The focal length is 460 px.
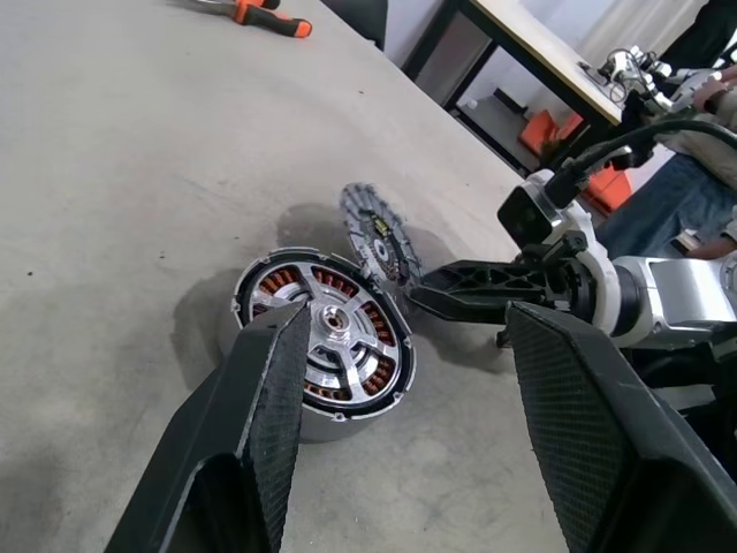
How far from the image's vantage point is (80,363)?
13.5 cm

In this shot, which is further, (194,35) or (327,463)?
(194,35)

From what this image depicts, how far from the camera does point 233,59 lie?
1.029 feet

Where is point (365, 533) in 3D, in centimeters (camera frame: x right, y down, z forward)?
(0.0, 8.1, 14.3)

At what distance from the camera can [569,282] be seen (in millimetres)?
223

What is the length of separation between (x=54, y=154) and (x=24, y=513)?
138mm

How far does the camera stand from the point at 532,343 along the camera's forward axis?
9.3cm

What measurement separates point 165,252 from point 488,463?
15.7 centimetres

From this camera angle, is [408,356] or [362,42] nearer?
[408,356]

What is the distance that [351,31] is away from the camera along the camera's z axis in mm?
494

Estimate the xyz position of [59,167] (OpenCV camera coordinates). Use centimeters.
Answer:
(-12.2, -4.4, 17.9)

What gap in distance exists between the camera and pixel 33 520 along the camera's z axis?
0.106 metres

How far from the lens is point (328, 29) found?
1.508 feet

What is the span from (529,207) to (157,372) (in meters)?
0.195

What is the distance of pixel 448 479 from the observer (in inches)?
6.77

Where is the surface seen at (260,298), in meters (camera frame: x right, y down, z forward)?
(-0.036, 0.007, 0.156)

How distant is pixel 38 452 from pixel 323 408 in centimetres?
7.6

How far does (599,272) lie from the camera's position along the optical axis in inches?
8.56

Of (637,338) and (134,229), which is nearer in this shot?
(134,229)

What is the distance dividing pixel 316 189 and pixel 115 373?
154mm

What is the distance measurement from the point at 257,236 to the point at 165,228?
41 millimetres

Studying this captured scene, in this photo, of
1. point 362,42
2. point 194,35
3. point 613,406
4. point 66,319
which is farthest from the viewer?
point 362,42

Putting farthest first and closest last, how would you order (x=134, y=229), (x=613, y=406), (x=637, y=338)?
(x=637, y=338) → (x=134, y=229) → (x=613, y=406)
